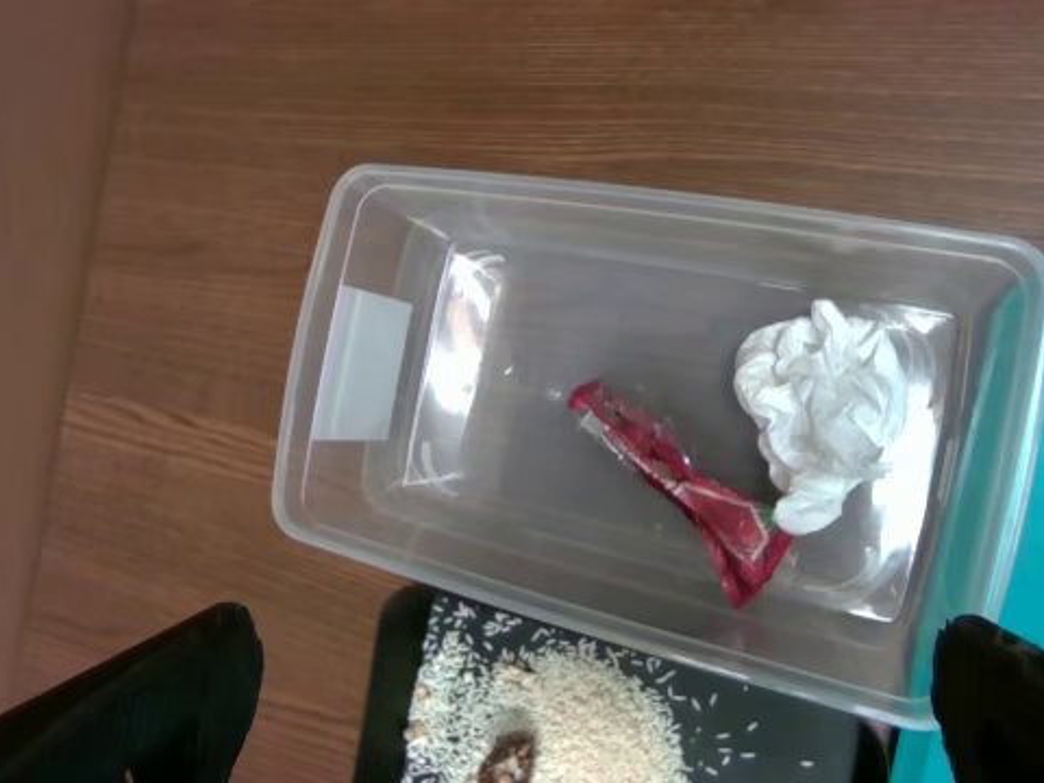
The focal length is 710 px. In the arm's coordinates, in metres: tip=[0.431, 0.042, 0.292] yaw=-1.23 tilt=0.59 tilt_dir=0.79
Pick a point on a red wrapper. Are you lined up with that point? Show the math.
Red wrapper: at (744, 542)
Spot straight below the gripper: (745, 499)
Gap right in the picture ≈ 0.000 m
Gap up in the picture ≈ -0.022 m
Picture right, in the arm's axes = (cos(yaw), sin(yaw)) = (cos(-1.23), sin(-1.23)) = (0.334, -0.942)
Picture up, in the arm's axes = (-sin(yaw), cos(yaw)) = (0.942, 0.334)
Move = gap right · picture right + gap up · picture up = 0.000 · (0.334, -0.942) + (-0.022) · (0.942, 0.334) = (-0.021, -0.007) m
Target = tip + move = (0.431, 0.042) + (-0.021, -0.007) = (0.410, 0.035) m
Distance to move = √((-0.021)² + (-0.007)²) = 0.022 m
Lined up (within 0.02 m)? 0.022 ≥ 0.02, so no
